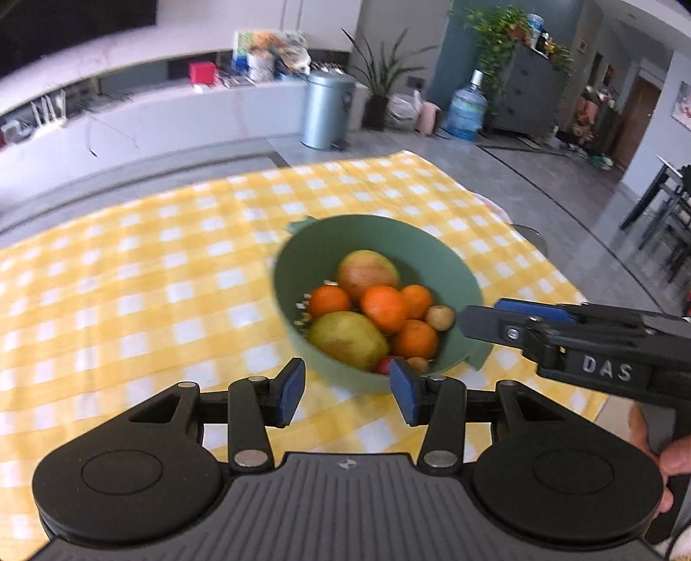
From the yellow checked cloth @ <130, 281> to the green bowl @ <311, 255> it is 0.224 m.
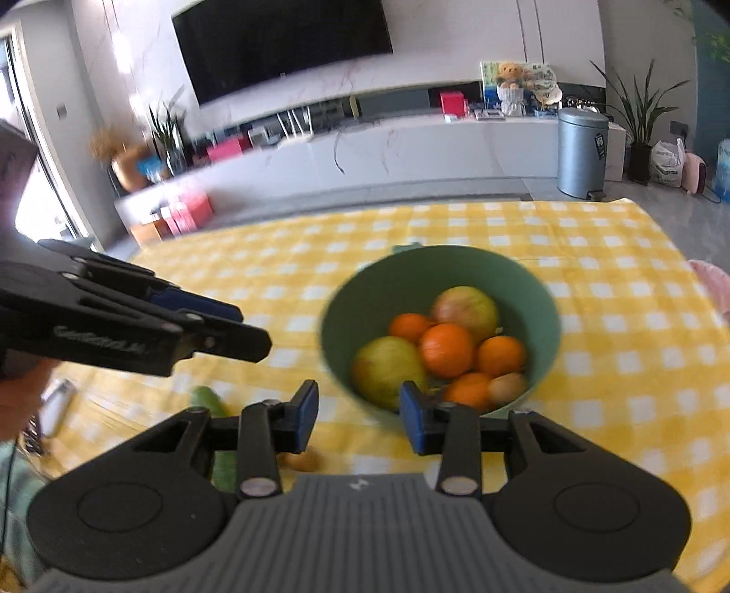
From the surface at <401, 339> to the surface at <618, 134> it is 1.769 m.
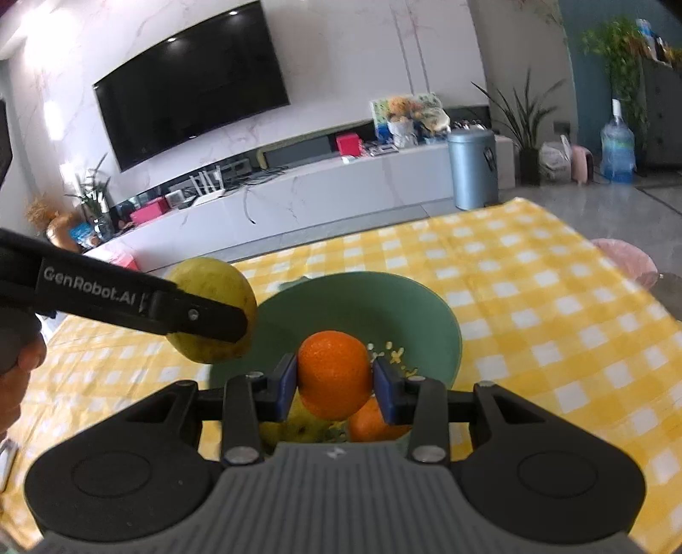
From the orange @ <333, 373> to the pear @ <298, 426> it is 0.110 m.
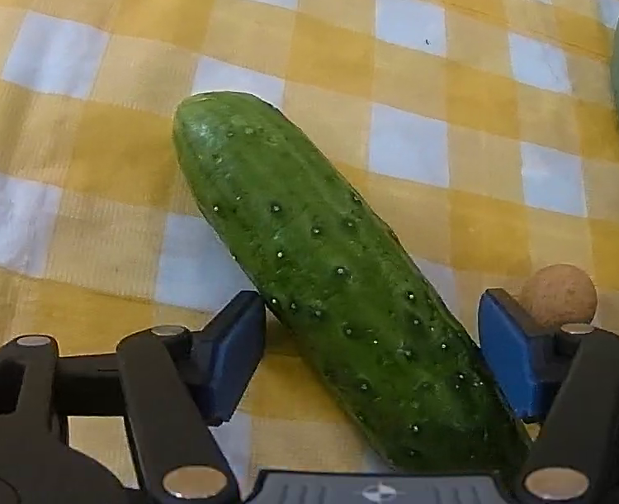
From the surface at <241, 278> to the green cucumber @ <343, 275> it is 0.041 m.
